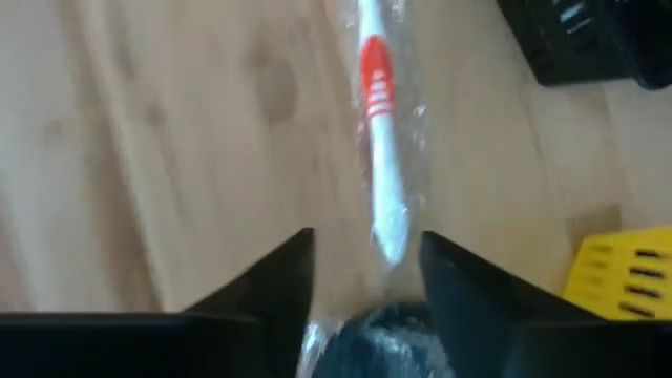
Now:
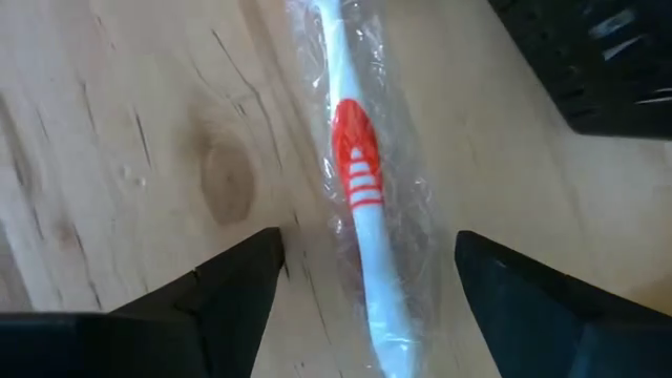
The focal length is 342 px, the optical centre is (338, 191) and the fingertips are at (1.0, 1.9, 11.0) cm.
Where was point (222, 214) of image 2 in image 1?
[270, 114]
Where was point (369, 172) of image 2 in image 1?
[385, 90]
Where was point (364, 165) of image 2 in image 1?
[382, 84]
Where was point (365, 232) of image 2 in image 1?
[378, 134]
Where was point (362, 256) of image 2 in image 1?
[374, 154]
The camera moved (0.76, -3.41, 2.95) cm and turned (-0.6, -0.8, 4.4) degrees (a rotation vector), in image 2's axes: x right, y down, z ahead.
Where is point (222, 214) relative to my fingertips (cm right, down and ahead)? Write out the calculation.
In image 1: (270, 114)
Lens distortion: small
With the camera's turn undone = (270, 114) rotated by (0.6, 0.8, -4.4) degrees = (269, 116)
Shift in y = 116 − 214 = -98 px
Pixels from centre = 116 − 191 = -75 px
Depth = (focal length × move down − pixels from centre × move ahead) ÷ shift = (342 × (-3.41) − (-75) × 2.95) ÷ (-98) = (-1166.22 − (-221.25)) ÷ (-98) = -944.97 ÷ (-98) = 9.6 cm
Right of the camera = (x − centre x) × depth ÷ focal length = (222 − 338) × 9.6 ÷ 342 = -3.3 cm
Down from the camera = (y − centre y) × depth ÷ focal length = (214 − 191) × 9.6 ÷ 342 = 0.6 cm
From the fingertips = (right, down, depth) − fingertips = (-3.3, 0.6, 9.6) − (1.0, 1.9, 11.0) = (-4.3, -1.3, -1.4) cm
Between the fingers? maybe
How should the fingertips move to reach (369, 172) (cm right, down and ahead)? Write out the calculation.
In image 1: (385, 90)
Lens distortion: small
With the camera's turn undone = (385, 90) rotated by (0.6, 0.8, -4.4) degrees = (382, 82)
Shift in y = 82 − 172 = -90 px
Pixels from centre = 82 − 191 = -109 px
Depth = (focal length × move down − pixels from centre × move ahead) ÷ shift = (342 × (-3.41) − (-109) × 2.95) ÷ (-90) = (-1166.22 − (-321.55)) ÷ (-90) = -844.67 ÷ (-90) = 9.4 cm
Right of the camera = (x − centre x) × depth ÷ focal length = (369 − 338) × 9.4 ÷ 342 = 0.9 cm
Down from the camera = (y − centre y) × depth ÷ focal length = (172 − 191) × 9.4 ÷ 342 = -0.5 cm
From the fingertips = (right, down, depth) − fingertips = (0.9, -0.5, 9.4) − (1.0, 1.9, 11.0) = (-0.1, -2.4, -1.6) cm
Between the fingers? no
